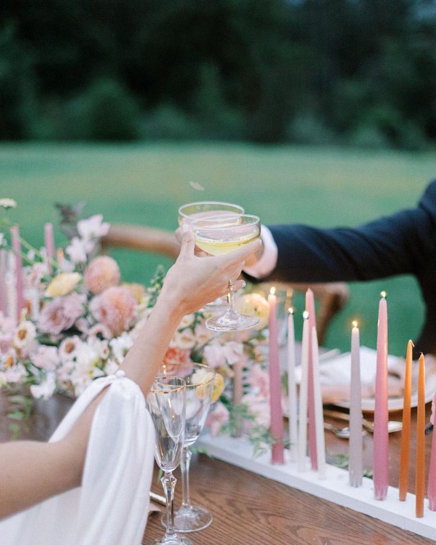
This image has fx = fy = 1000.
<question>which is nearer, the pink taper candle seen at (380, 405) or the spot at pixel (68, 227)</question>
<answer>the pink taper candle seen at (380, 405)</answer>
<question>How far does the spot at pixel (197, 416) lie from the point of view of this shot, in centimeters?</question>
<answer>134.9 cm</answer>
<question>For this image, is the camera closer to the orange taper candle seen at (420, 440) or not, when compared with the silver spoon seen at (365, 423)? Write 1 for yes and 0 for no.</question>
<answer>1</answer>
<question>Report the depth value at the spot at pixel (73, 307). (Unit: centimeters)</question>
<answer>159.6 cm</answer>
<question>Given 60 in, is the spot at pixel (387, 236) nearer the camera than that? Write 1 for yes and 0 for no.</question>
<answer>0</answer>
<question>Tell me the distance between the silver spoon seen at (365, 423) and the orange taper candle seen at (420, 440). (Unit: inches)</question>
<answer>10.0 in</answer>
